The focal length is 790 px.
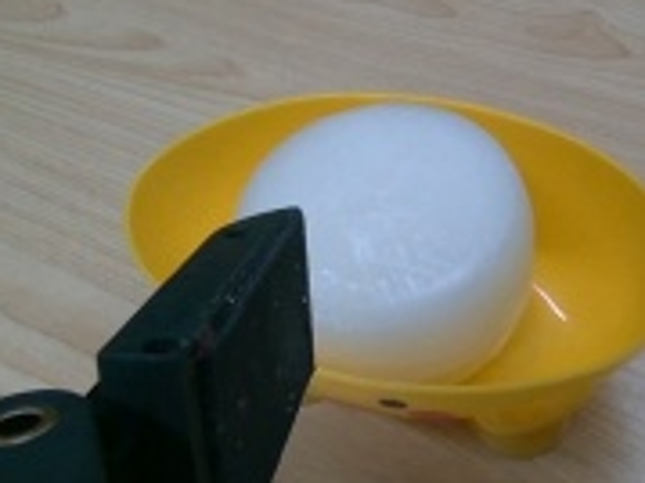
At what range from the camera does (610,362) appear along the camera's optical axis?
143mm

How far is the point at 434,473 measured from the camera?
0.639 ft

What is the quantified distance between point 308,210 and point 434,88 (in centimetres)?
12.4

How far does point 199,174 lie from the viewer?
0.672 feet

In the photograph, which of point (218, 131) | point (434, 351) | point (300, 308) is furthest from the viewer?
point (218, 131)

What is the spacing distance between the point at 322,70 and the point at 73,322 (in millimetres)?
119

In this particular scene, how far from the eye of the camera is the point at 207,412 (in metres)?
0.076

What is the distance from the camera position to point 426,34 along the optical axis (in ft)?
0.951

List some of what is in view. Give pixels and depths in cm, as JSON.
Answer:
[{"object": "white puck", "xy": [394, 236], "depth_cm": 15.8}]

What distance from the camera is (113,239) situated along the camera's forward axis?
0.861 feet

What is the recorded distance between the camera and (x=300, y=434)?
0.209 meters

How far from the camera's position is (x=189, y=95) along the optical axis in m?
0.295

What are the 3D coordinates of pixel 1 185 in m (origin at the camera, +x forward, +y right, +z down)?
(0.287, -0.103, -0.019)

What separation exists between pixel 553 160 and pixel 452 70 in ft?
0.341

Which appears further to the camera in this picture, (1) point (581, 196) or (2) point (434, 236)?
(1) point (581, 196)

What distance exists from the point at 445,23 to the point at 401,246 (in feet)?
0.529

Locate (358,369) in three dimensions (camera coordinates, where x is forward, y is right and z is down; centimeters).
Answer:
(16.0, 0.8, 2.6)
